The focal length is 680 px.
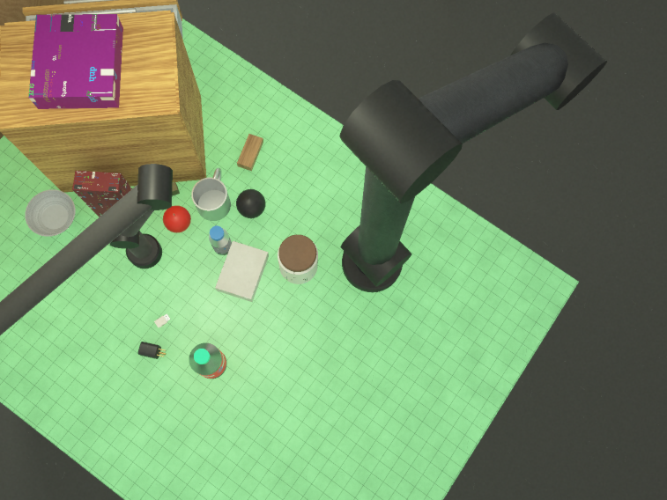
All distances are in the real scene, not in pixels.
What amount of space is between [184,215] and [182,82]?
0.305 meters

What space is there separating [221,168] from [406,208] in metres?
0.700

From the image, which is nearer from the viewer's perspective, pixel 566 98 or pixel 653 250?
pixel 566 98

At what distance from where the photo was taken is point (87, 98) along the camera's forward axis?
3.981 feet

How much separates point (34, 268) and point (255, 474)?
0.667m

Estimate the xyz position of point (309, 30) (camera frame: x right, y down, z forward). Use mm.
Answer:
(-93, -861, 2648)

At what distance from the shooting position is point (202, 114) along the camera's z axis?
5.316ft

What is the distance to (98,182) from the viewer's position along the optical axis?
53.84 inches

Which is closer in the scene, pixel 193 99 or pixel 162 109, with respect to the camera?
pixel 162 109

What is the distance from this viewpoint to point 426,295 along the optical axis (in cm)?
152.4

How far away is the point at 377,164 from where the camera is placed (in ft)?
2.664

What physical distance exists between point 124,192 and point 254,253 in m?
0.303

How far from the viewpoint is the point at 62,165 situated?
1.418m

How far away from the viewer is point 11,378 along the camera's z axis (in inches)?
56.91

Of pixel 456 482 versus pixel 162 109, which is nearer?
pixel 162 109

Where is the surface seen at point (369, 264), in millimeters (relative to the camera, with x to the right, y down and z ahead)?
(74, 30, 1389)

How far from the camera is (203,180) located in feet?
4.921

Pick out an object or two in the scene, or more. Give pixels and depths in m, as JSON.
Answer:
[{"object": "mug", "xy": [211, 197], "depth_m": 1.563}, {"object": "box", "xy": [241, 271], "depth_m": 1.488}, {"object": "bottle", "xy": [207, 361], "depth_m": 1.325}, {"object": "plug", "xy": [150, 350], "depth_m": 1.436}]
